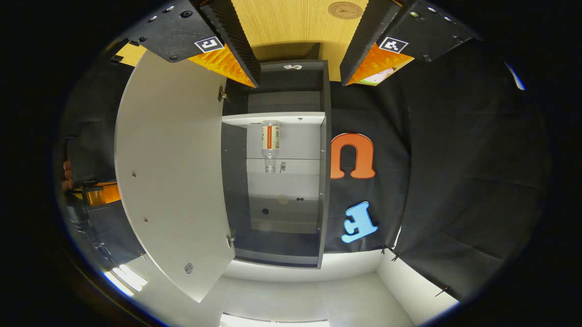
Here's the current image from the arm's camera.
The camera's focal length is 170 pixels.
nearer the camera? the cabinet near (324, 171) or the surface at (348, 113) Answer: cabinet near (324, 171)
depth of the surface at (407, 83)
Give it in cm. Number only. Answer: 68.7
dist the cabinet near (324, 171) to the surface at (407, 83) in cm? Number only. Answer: 85.8
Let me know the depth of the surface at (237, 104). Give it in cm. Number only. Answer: 59.4
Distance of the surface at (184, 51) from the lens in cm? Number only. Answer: 5.9
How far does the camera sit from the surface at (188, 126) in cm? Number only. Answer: 33.9
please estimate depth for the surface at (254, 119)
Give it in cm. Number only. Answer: 48.9
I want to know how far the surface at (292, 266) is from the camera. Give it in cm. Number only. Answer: 52.5
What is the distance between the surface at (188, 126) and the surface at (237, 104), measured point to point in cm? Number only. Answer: 30.7
